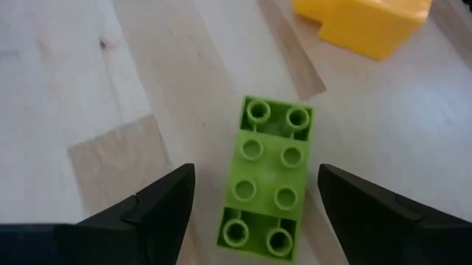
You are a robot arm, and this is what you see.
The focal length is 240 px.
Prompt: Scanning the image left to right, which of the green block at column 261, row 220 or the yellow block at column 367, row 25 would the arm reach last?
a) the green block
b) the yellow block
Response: b

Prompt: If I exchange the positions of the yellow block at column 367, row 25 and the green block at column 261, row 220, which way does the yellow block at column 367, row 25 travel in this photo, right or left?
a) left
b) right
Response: a

